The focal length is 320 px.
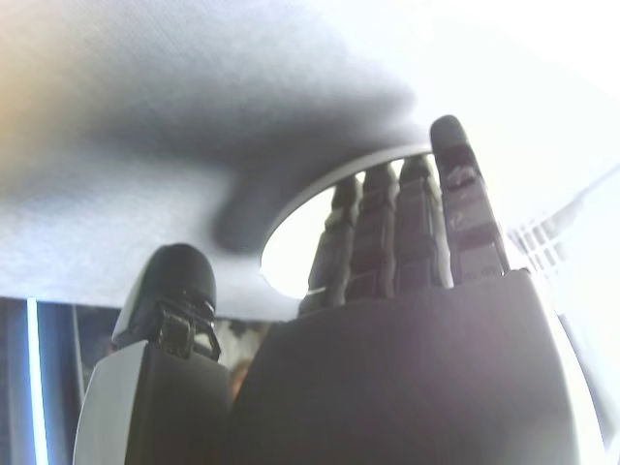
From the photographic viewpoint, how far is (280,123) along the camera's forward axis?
0.14 metres

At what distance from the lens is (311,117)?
0.14m

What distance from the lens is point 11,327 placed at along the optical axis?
1.301 ft

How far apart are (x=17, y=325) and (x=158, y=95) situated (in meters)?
0.48

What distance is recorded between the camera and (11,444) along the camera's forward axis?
35.6 centimetres

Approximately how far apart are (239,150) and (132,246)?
0.344 ft

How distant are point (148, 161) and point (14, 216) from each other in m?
0.07

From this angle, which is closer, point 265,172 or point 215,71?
point 215,71

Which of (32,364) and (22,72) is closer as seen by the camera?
(22,72)

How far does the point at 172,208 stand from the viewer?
0.17 metres

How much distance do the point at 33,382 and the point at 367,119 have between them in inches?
20.42

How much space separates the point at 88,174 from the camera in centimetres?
13.1

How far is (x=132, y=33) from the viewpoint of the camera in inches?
3.44

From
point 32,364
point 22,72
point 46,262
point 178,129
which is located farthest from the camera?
point 32,364

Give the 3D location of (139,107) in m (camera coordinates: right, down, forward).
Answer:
(-0.066, -0.049, 0.109)

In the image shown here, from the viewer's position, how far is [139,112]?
11.2 centimetres

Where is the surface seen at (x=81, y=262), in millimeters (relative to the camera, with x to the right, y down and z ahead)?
(-154, 9, 196)

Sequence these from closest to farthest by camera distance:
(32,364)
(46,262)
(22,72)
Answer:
(22,72), (46,262), (32,364)

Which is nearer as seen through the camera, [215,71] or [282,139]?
[215,71]

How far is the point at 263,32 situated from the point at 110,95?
0.05 metres

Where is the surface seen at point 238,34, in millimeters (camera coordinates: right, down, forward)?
(-29, -66, 98)

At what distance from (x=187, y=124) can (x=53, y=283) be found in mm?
172

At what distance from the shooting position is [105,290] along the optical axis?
24.5 cm
